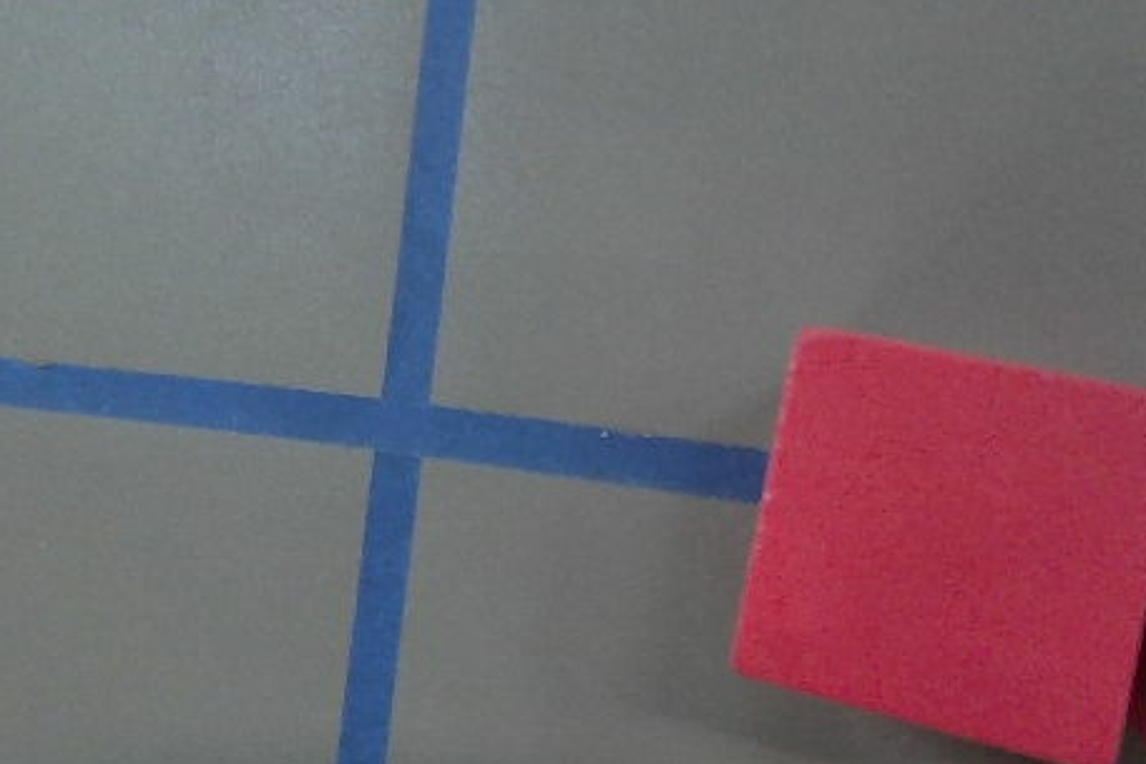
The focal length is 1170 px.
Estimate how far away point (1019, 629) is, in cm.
15.1
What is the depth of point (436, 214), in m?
0.225
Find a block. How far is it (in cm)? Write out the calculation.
Pixel: (961, 518)
Edges: (921, 724), (992, 362)
Apparent size = √((992 − 921)² + (724 − 362)²) = 369 px
True size ≈ 4.9 cm
Depth = focal length × true size / apparent size = 1170 × 4.9 / 369 = 15.5 cm
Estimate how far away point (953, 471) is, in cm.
15.4
